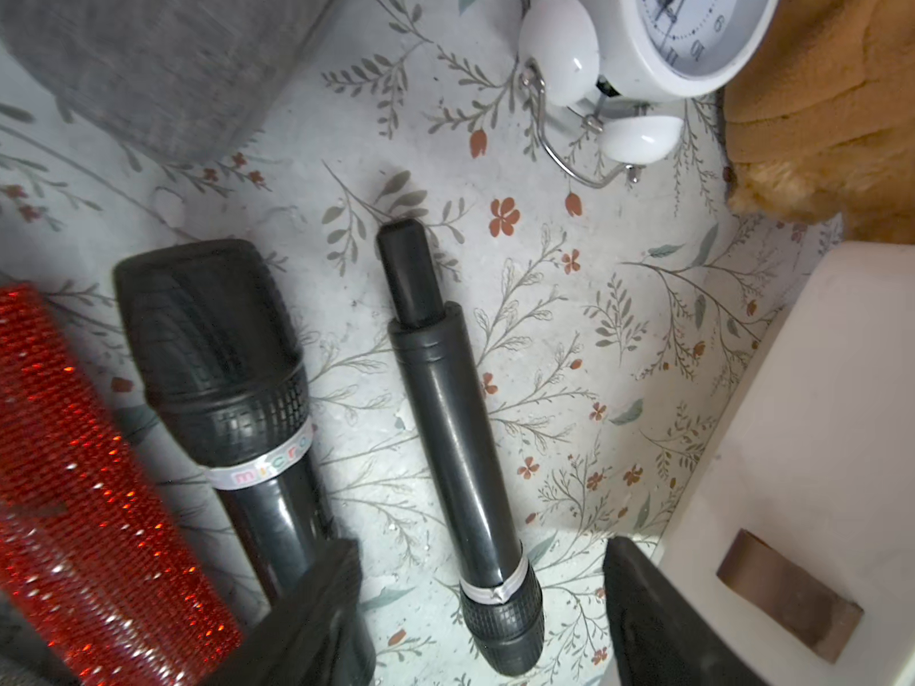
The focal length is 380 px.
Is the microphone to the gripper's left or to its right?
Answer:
Left
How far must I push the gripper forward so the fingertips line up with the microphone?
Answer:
6.5 centimeters
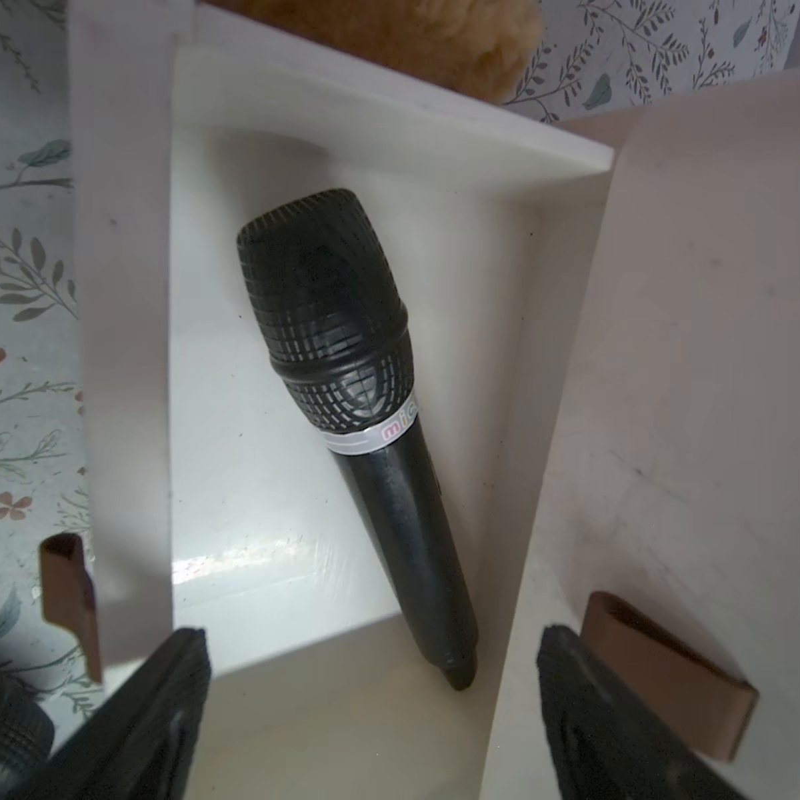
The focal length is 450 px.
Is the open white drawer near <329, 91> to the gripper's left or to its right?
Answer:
Left
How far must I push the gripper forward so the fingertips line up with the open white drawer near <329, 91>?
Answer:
4.4 centimeters
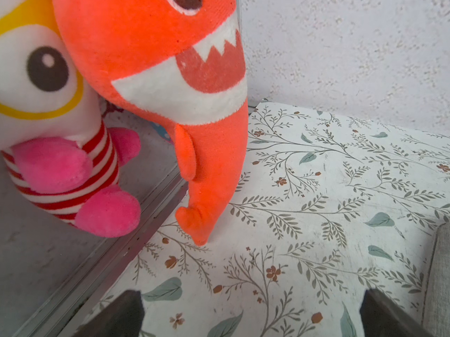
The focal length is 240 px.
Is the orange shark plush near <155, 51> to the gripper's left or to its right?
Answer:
Left
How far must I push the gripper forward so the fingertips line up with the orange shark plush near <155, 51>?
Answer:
6.7 centimeters
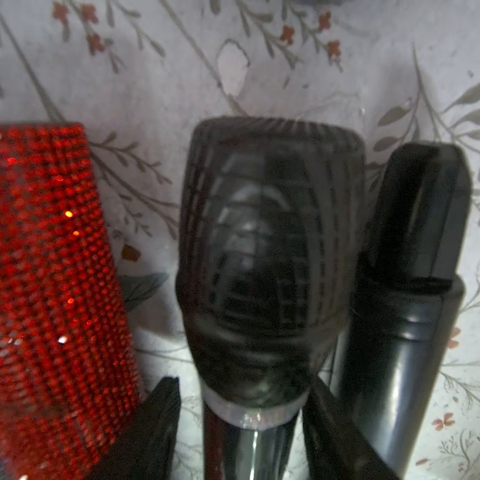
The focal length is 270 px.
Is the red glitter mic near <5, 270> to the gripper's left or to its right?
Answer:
Left
